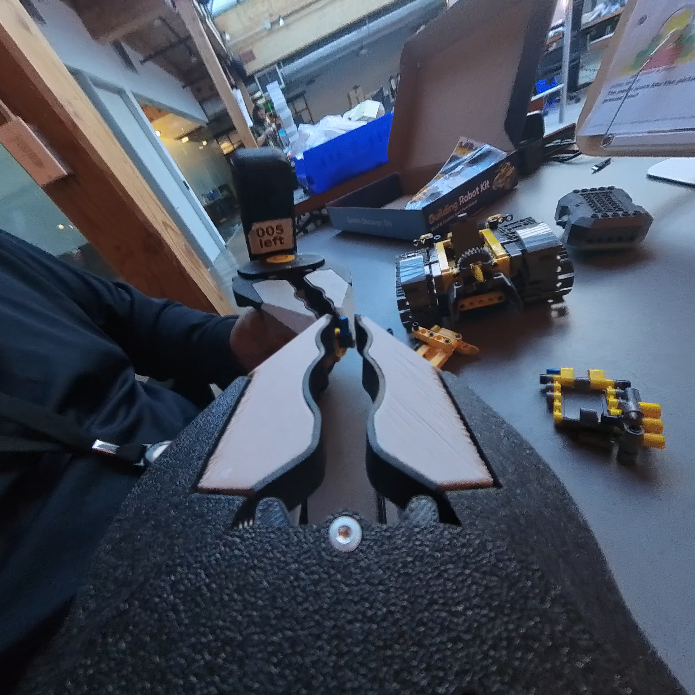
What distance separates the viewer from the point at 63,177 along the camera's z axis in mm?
734

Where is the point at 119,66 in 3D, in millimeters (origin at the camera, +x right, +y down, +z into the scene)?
(-3029, -3747, 3882)

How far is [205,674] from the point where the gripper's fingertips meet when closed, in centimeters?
12.9

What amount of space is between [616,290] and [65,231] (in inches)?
159.18

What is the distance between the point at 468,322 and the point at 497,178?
347 mm

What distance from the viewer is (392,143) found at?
27.76 inches

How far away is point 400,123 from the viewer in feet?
2.283

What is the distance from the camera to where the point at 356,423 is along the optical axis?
0.824 ft

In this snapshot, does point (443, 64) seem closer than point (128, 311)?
No

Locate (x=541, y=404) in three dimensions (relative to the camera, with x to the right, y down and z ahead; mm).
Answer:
(136, 40, 205)

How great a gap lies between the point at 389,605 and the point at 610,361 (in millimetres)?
252

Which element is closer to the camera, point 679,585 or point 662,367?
point 679,585

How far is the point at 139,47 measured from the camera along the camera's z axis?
4.430 metres

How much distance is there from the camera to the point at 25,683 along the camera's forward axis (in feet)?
0.471

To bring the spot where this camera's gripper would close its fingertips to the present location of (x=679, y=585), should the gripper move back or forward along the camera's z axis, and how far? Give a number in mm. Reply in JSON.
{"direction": "back", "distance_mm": 29}

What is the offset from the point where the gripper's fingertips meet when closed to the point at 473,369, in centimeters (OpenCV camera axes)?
(10.9, 3.3, 9.9)

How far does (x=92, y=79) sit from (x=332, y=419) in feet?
17.115

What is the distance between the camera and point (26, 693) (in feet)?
0.126

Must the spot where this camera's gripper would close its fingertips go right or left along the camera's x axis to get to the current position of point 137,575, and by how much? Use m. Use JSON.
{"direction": "left", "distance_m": 0.035}

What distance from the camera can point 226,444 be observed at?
2.83 inches

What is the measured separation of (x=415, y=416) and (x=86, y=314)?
39.2 cm

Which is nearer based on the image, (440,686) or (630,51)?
(440,686)

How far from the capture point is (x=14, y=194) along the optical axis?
8.332ft

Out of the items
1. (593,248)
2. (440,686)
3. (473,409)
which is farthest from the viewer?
(593,248)

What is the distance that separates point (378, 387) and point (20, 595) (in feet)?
0.753

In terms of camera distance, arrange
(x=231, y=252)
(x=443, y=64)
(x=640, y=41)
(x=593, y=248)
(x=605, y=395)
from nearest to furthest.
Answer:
(x=605, y=395) → (x=593, y=248) → (x=640, y=41) → (x=443, y=64) → (x=231, y=252)

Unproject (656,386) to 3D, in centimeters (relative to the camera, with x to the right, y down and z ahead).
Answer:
(19.9, 2.5, 18.7)
